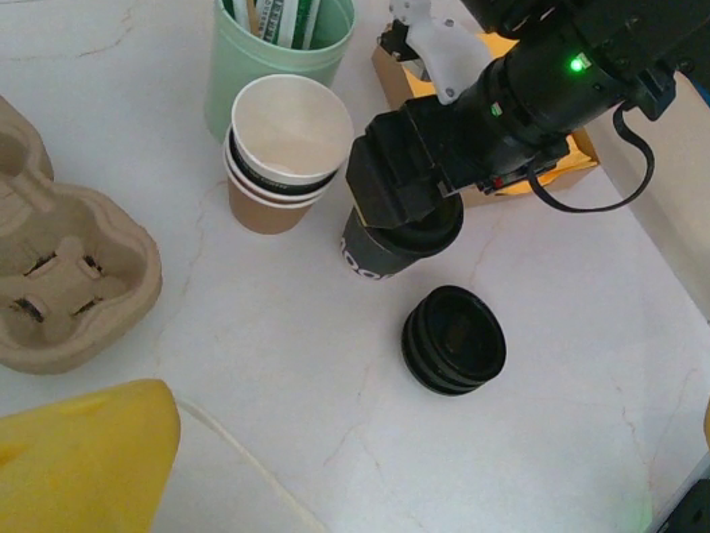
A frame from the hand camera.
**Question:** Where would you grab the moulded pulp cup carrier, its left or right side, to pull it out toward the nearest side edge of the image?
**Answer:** left

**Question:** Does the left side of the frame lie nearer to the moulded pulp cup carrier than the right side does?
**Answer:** yes

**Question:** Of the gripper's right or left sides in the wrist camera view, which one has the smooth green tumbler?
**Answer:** left

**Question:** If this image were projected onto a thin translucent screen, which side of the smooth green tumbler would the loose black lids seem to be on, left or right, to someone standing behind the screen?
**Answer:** left

